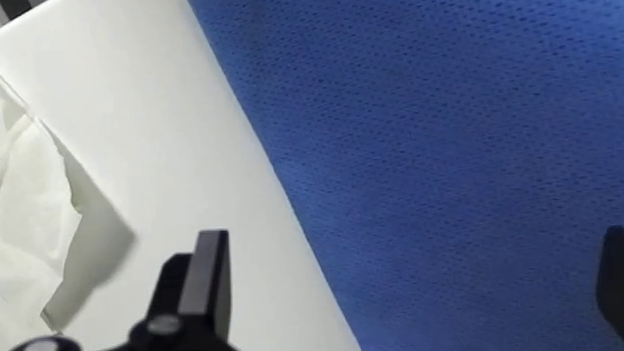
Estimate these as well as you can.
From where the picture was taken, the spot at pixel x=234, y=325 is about 45 centimetres away.
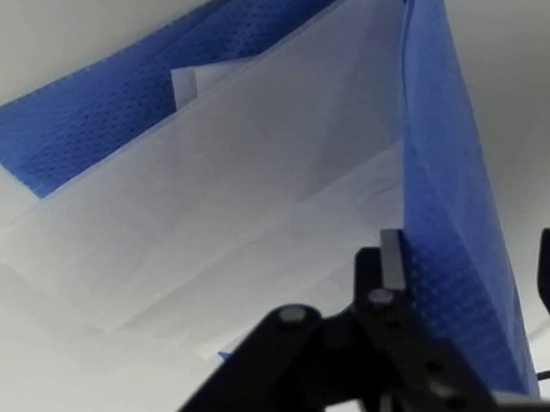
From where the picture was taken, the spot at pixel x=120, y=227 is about 29 centimetres away.
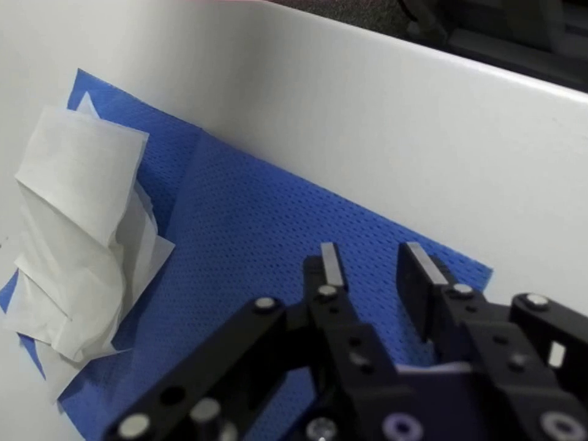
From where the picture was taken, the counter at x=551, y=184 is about 15 centimetres away.
